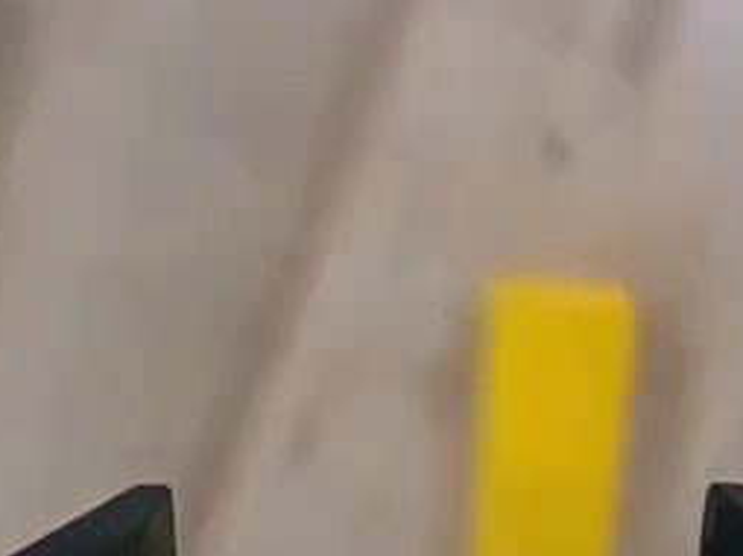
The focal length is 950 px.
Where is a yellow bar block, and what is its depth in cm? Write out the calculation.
Position in the image: (554, 469)
Endpoints: (472, 474), (623, 485)
Apparent span = sqrt((623 - 472)^2 + (485 - 474)^2) = 151 px
Physical span ≈ 2.8 cm
Depth = focal length * physical span / apparent span = 950 * 2.8 / 151 = 17.6 cm
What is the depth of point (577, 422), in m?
0.170
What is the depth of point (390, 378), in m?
0.189
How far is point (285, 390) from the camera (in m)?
0.191
